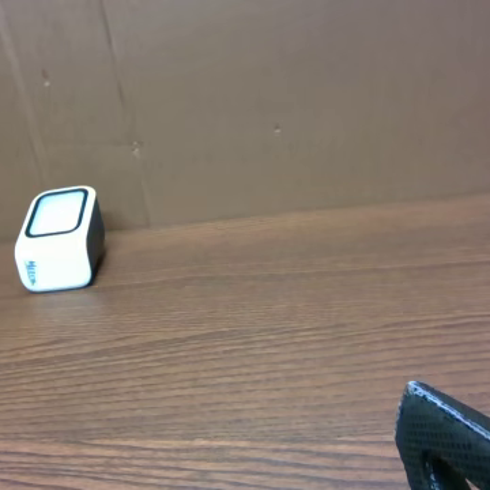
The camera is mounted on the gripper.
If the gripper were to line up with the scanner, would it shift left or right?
Left.

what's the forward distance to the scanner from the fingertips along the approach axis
0.40 m.

